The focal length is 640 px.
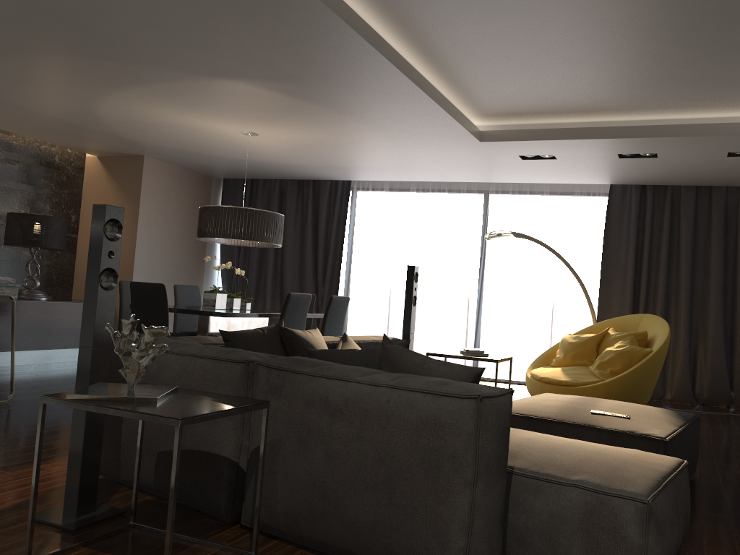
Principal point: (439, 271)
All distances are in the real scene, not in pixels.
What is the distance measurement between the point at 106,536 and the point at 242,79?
3.33 m

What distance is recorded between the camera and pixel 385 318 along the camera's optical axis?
8.63 metres

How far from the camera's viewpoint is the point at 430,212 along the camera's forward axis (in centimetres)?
860

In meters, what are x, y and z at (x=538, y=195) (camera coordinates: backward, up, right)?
(-8.22, 0.98, 1.27)

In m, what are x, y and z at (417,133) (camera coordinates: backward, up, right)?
(-5.82, 1.26, -0.21)

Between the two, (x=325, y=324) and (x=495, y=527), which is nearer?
(x=495, y=527)

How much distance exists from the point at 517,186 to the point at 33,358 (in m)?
5.93

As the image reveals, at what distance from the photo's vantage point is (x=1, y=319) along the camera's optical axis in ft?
21.2

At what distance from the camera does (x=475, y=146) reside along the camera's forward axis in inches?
242

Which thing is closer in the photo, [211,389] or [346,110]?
[211,389]

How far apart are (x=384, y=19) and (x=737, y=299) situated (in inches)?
206

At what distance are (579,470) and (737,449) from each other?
3241 mm

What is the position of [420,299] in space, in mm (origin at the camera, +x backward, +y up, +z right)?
(-8527, -380, -255)

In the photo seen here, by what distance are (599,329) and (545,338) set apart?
1.60m

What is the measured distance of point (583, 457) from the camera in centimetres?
244

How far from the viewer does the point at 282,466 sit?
2.40 metres

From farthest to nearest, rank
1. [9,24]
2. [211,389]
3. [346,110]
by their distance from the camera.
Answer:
[346,110] → [9,24] → [211,389]

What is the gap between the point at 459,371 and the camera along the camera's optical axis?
249 centimetres

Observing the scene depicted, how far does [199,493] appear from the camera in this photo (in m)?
2.65

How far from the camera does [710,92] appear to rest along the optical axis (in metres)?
4.77

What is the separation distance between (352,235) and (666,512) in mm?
7086

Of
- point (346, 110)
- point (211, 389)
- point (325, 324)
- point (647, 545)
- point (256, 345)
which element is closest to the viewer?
point (647, 545)
